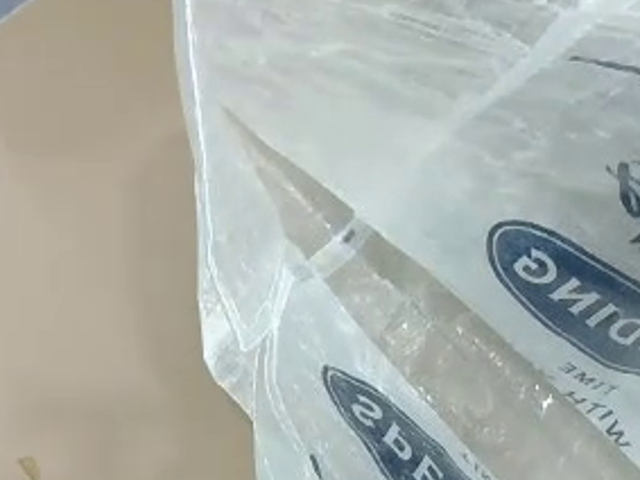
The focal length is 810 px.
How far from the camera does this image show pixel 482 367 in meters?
0.318

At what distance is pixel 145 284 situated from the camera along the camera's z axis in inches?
14.41

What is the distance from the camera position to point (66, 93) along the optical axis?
0.382m

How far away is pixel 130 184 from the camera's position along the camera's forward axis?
37.5 cm

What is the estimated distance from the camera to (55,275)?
1.198 feet

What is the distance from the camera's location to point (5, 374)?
1.165 ft

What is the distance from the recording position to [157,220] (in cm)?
37.2

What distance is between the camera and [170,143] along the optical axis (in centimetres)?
37.9

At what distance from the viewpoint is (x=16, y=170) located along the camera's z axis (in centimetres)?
37.4
